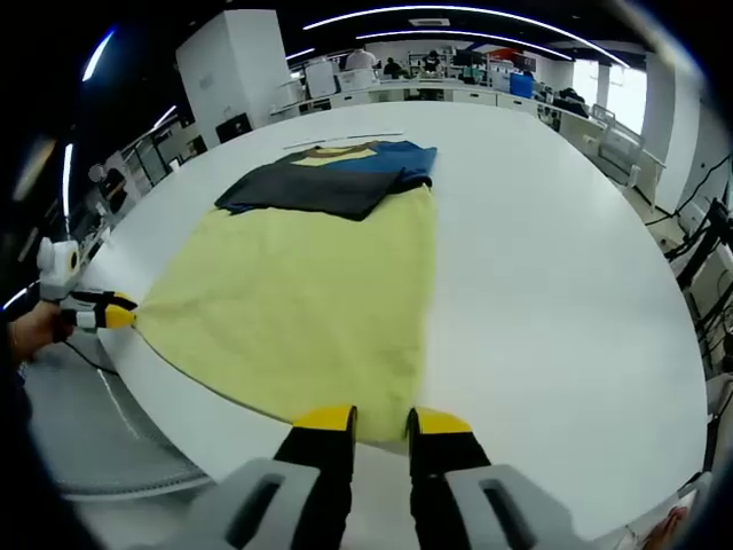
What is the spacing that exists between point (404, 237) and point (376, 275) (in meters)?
0.04

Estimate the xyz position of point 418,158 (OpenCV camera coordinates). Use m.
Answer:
(0.057, -0.186, 0.293)

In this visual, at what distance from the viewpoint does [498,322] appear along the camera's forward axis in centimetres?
13.7

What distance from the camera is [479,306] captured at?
14.7cm

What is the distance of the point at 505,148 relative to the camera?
332 mm

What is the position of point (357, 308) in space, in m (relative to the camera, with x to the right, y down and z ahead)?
(-0.013, 0.010, 0.160)

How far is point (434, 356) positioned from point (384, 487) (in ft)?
0.26

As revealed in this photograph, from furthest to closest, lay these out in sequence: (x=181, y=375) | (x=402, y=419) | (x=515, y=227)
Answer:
(x=515, y=227), (x=181, y=375), (x=402, y=419)

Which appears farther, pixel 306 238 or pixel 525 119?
pixel 525 119

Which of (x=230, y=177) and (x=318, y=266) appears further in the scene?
(x=230, y=177)

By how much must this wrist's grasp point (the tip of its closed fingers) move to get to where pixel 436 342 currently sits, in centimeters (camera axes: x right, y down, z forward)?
(2.4, -2.7, 1.1)

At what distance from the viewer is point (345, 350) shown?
0.471 feet

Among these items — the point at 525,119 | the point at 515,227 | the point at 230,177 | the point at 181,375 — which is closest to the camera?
the point at 181,375

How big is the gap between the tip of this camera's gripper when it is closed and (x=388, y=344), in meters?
0.03

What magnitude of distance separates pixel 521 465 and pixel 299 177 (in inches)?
15.12

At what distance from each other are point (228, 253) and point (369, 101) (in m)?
2.31

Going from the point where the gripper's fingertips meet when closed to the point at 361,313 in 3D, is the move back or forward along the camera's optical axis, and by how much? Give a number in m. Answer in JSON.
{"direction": "forward", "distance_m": 0.030}

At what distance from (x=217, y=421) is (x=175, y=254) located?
27.7 centimetres

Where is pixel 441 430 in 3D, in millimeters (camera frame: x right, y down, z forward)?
(26, 56, 85)

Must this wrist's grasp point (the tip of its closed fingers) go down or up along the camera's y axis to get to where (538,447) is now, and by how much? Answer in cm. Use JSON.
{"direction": "down", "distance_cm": 2.8}

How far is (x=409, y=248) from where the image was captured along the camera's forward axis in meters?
0.19

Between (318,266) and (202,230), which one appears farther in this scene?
(202,230)

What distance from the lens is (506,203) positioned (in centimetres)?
21.9

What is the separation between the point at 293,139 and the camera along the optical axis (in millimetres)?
520

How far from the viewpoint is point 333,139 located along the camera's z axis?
44.5cm

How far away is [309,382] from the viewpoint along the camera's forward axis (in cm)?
13.4

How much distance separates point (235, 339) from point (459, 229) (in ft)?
0.67
